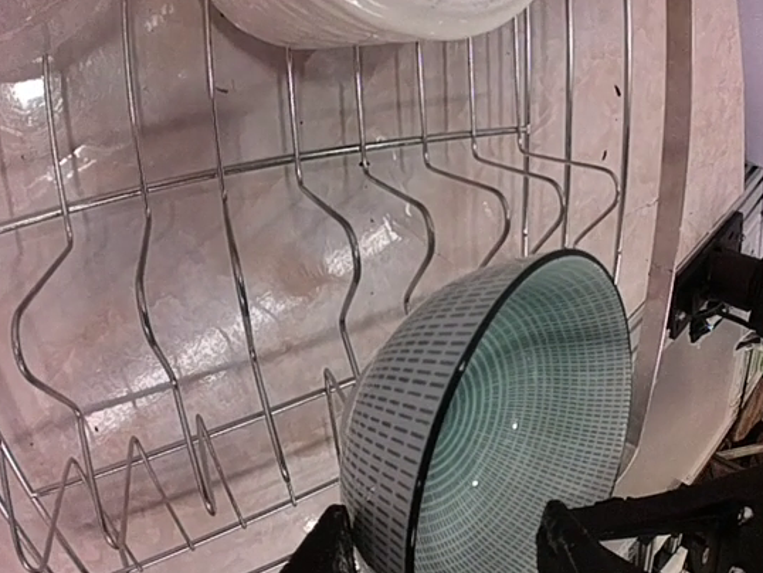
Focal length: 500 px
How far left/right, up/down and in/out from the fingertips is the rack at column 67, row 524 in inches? 7.4 in to the left, then 4.1 in down, then 1.9 in forward.
